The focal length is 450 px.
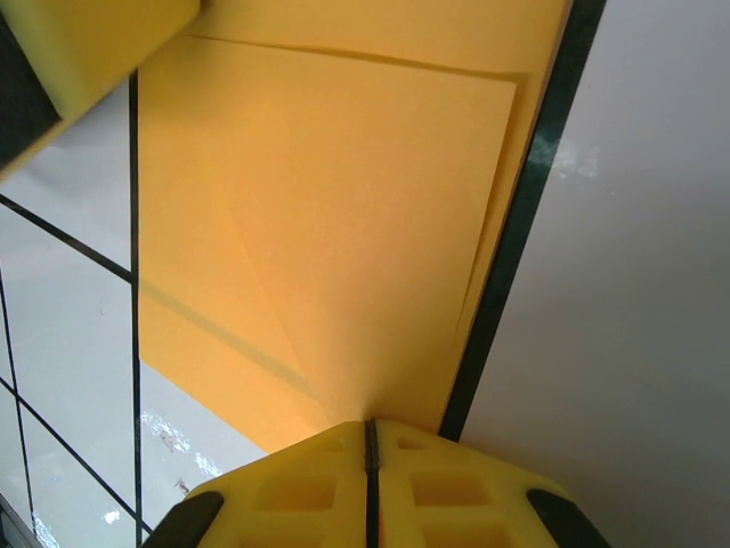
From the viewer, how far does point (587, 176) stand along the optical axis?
6.1 cm

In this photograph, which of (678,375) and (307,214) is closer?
(678,375)

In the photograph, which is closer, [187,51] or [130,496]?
[187,51]

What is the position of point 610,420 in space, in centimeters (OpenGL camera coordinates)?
(3.7, -2.1, -6.7)

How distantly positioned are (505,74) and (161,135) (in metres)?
0.084

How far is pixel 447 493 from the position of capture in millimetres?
70

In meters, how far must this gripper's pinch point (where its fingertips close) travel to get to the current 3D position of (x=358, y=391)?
0.012

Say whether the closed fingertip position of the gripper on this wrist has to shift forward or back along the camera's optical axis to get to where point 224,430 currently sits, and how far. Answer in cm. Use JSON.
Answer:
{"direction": "forward", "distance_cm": 3.1}

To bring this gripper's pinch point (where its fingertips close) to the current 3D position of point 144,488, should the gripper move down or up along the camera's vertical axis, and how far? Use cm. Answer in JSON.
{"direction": "down", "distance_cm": 4.1}

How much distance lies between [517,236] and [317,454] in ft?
0.156

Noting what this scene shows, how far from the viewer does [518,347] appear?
0.238 feet

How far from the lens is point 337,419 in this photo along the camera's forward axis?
0.099 m

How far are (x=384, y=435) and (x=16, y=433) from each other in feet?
0.792

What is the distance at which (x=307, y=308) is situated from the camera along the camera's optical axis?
9.6 centimetres

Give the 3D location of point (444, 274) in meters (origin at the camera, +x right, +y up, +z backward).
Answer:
(0.014, 0.001, -0.077)

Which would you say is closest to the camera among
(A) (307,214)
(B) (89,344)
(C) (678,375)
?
(C) (678,375)

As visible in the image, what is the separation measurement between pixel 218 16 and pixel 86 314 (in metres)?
0.113

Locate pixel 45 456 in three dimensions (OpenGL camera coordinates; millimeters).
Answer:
(-153, -85, -214)

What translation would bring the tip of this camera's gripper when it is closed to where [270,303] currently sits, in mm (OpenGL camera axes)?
(-23, 29, -9)

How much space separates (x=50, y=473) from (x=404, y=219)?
0.763 feet

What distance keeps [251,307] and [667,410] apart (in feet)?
0.270

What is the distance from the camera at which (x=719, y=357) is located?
5.8 cm

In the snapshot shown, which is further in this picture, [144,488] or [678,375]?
[144,488]

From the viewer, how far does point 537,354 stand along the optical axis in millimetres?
71

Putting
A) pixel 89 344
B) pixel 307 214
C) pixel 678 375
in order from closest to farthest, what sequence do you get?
pixel 678 375 < pixel 307 214 < pixel 89 344

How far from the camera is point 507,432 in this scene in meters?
0.077

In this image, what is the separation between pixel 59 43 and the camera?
0.063 m
